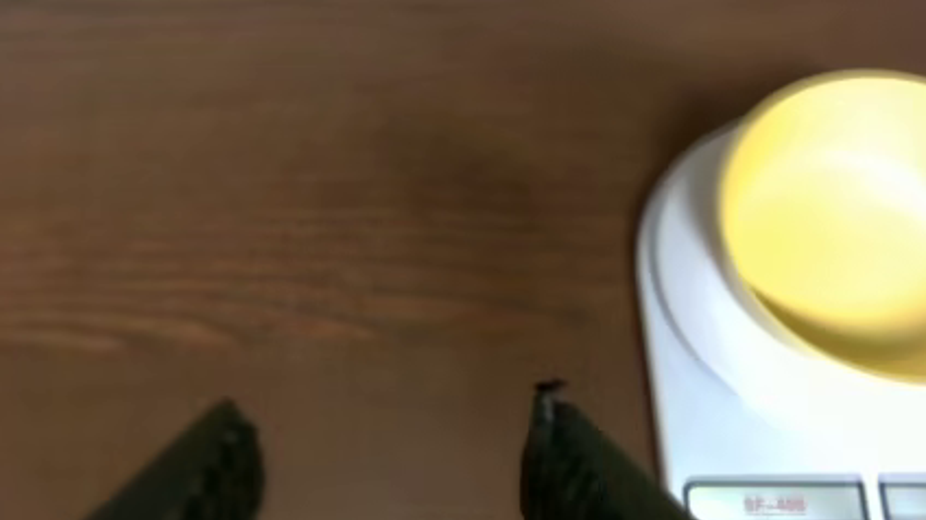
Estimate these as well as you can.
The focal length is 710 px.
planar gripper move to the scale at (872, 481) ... Right 187 millimeters, down 149 millimeters.
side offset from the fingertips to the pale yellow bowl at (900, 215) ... Right 209 millimeters.
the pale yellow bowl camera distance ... 290 millimeters.
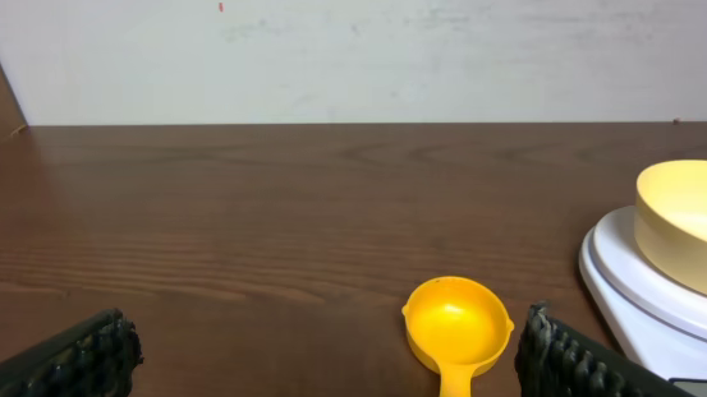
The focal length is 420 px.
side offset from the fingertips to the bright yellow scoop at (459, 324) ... Right 87 millimeters.
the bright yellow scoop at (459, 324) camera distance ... 280 millimeters.
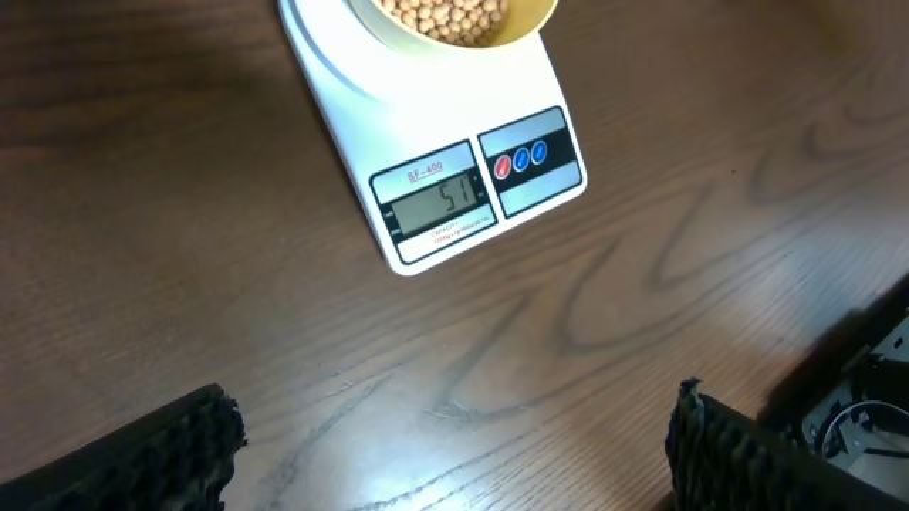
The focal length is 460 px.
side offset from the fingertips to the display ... Left 7 millimeters.
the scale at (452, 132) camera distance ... 275 millimeters.
